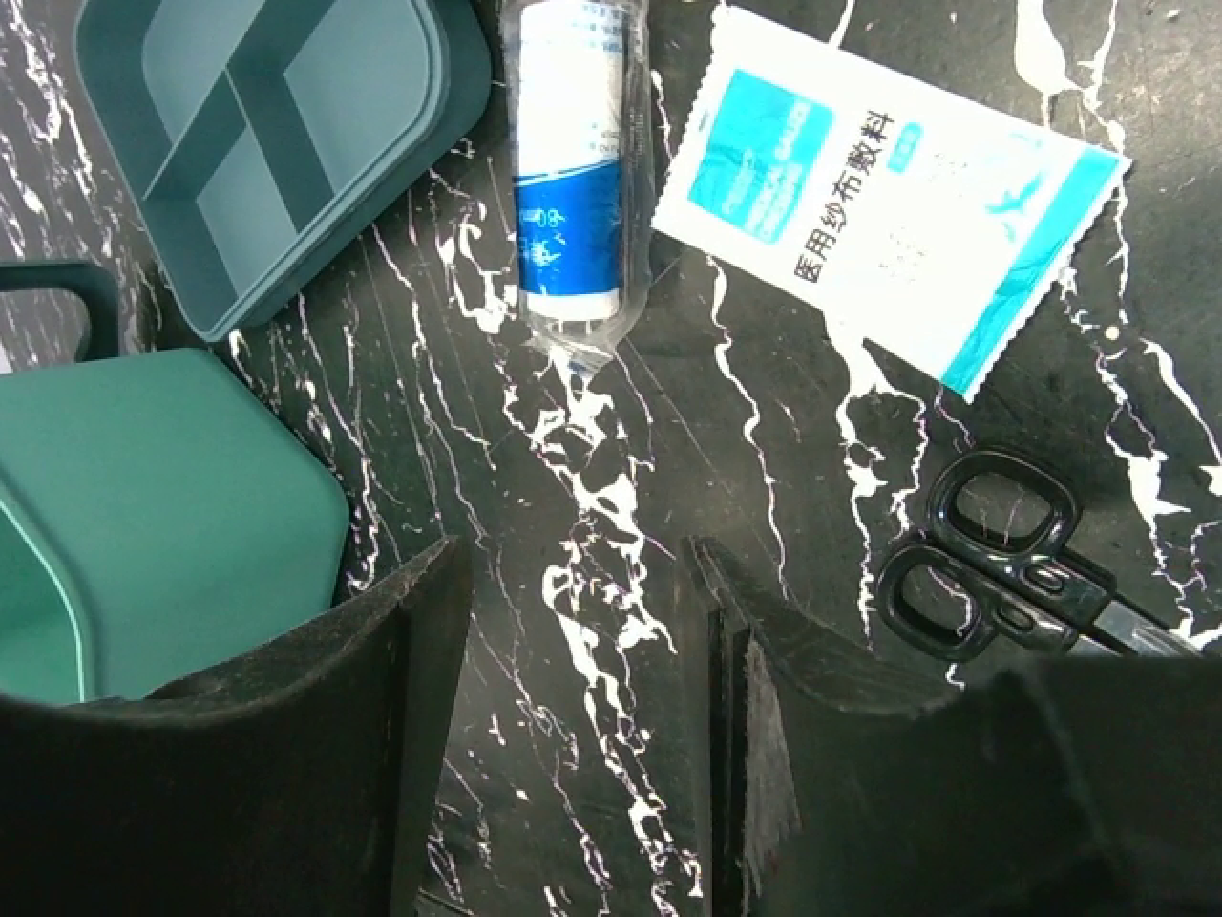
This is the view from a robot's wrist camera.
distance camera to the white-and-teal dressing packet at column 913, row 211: 178 mm
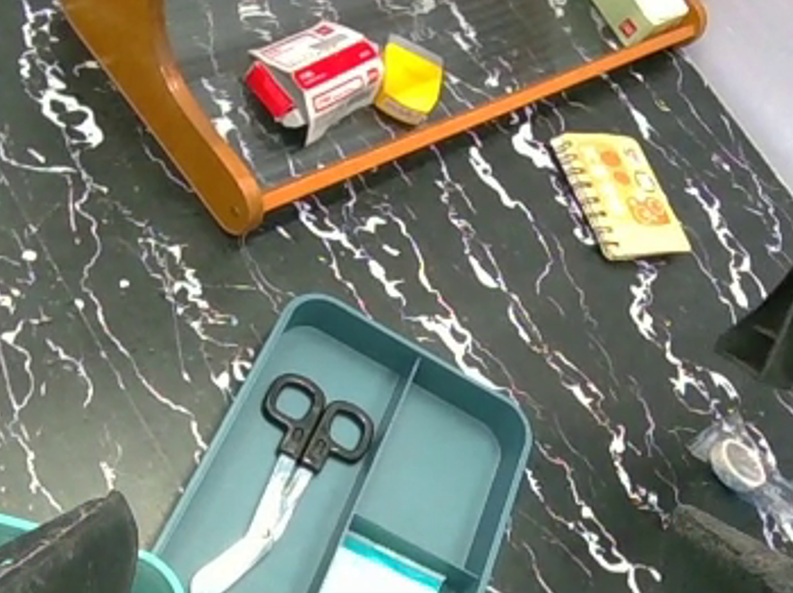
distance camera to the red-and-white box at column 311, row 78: 534 mm
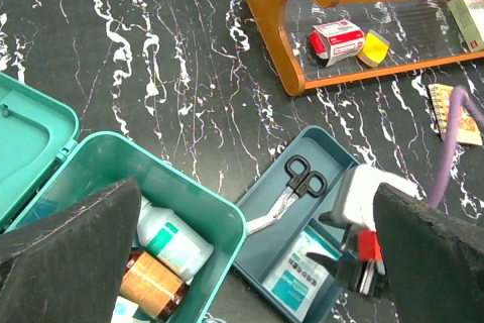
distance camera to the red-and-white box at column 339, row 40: 591 mm
